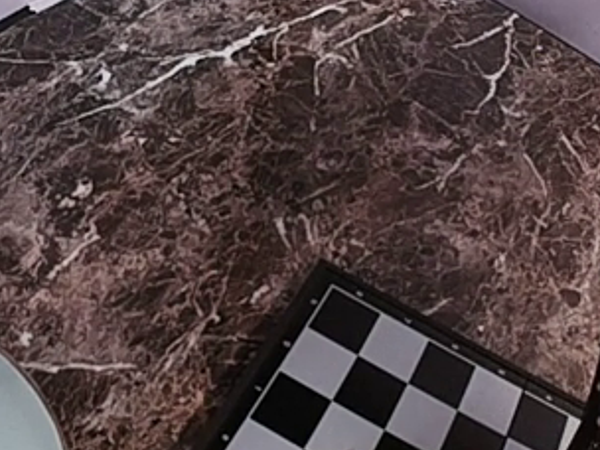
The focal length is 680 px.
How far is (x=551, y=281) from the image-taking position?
442 millimetres

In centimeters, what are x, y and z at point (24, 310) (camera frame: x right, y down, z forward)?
(-15.4, 4.9, 35.8)

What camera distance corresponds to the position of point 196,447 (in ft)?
1.042

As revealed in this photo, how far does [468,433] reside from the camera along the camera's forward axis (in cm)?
34.8

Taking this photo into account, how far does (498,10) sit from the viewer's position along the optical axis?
64.1 centimetres

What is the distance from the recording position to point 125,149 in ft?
1.449

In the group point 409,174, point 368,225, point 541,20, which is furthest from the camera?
point 541,20

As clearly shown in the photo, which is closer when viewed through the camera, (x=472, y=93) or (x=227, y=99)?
(x=227, y=99)

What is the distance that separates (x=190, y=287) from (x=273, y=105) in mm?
167

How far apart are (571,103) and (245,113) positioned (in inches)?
11.76

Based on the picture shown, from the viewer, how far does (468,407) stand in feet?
1.171

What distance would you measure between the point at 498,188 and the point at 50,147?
319 millimetres

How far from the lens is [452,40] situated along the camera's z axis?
0.590 metres

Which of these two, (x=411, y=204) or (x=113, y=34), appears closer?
(x=411, y=204)

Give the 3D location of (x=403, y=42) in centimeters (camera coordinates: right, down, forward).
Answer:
(9.1, -15.8, 57.3)

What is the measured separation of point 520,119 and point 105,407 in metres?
0.395

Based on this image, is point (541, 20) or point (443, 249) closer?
point (443, 249)

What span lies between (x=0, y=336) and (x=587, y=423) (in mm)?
305

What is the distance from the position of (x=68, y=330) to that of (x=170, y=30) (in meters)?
0.275

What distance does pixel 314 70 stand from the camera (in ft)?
1.727

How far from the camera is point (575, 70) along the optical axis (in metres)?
0.606

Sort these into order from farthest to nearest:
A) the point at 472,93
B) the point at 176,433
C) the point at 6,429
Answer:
the point at 472,93 → the point at 176,433 → the point at 6,429

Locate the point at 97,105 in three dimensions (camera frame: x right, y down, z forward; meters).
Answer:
(-0.143, -0.084, 0.461)
